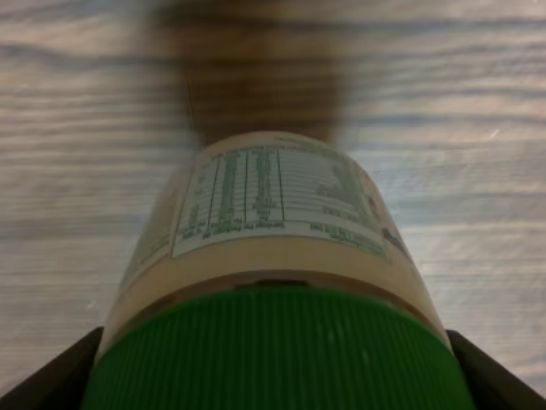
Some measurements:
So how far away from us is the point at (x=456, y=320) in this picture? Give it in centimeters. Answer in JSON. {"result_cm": 19.9}
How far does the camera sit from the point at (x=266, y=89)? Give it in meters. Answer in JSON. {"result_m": 0.146}
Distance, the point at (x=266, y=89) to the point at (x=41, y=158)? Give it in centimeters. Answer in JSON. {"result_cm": 8.7}
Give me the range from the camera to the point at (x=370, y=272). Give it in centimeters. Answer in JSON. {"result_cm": 7.3}
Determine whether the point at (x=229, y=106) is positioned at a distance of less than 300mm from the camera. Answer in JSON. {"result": true}
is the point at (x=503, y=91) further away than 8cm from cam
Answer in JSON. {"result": true}
